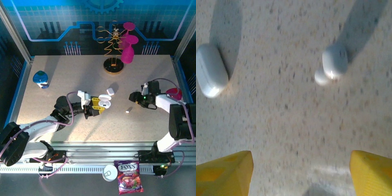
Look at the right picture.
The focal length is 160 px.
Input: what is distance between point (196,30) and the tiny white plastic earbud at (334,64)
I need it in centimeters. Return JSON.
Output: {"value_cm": 22.1}
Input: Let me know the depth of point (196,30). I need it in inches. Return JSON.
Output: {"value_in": 9.0}
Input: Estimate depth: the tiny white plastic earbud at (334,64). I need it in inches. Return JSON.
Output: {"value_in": 3.8}
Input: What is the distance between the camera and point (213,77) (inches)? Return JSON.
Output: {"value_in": 6.9}
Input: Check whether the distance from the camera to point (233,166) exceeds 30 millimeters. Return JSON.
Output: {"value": true}
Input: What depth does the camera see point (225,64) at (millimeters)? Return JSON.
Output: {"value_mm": 192}
